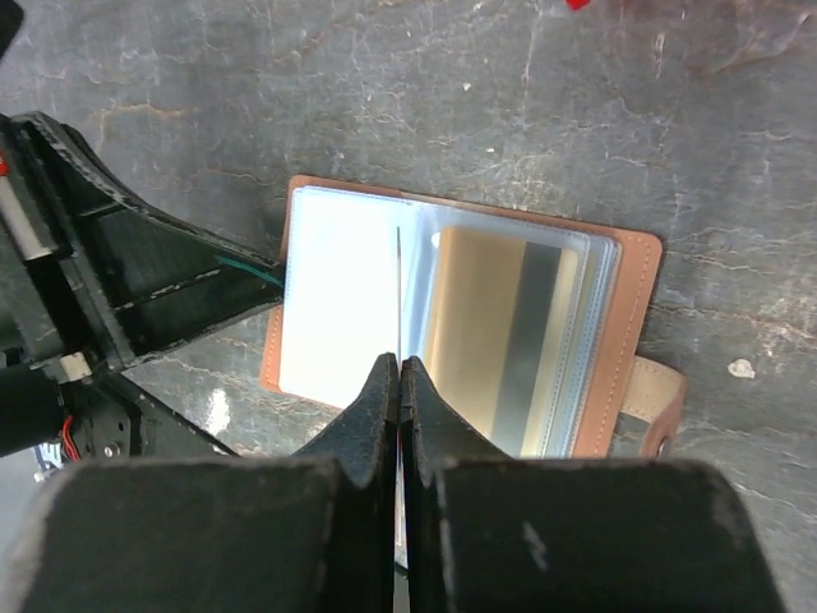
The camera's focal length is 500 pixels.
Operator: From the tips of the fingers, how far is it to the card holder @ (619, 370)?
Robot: Looks like 80 millimeters.
